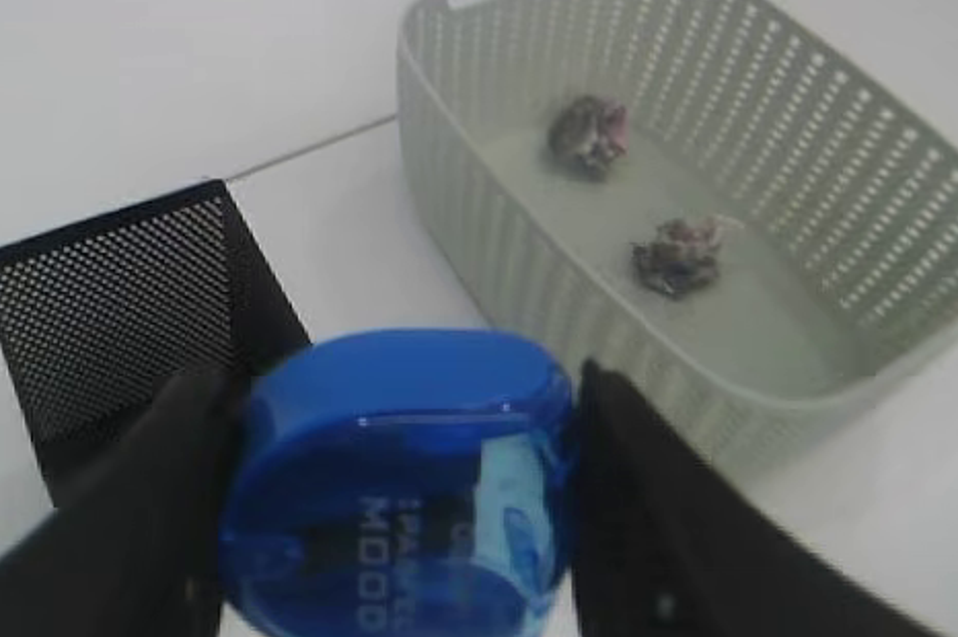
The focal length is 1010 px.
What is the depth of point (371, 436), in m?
0.10
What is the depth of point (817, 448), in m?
0.38
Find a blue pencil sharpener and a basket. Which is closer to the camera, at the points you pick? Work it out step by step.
Blue pencil sharpener: at (393, 492), depth ≈ 10.2 cm
Basket: at (878, 235), depth ≈ 38.8 cm
Compare the depths: 10.2 < 38.8
Closer to the camera: blue pencil sharpener
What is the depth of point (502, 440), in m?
0.10
